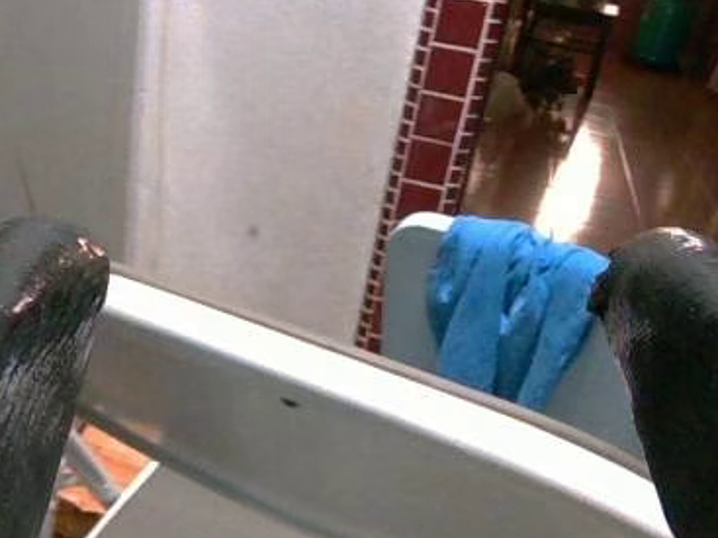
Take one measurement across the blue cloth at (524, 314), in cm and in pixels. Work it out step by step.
Real span ≈ 13.1 cm
Edges: (430, 280), (584, 336)
Span in pixels = √((584 - 430)² + (336 - 280)²) = 164 px
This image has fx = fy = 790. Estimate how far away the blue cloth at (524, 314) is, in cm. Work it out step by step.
Depth = focal length · real span / span in pixels = 790 · 13.1 / 164 = 63.1 cm
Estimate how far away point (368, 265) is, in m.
0.926
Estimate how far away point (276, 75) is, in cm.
86.6
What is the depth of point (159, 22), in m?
0.878
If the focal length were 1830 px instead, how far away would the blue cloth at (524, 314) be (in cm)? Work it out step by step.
Depth = focal length · real span / span in pixels = 1830 · 13.1 / 164 = 146.2 cm
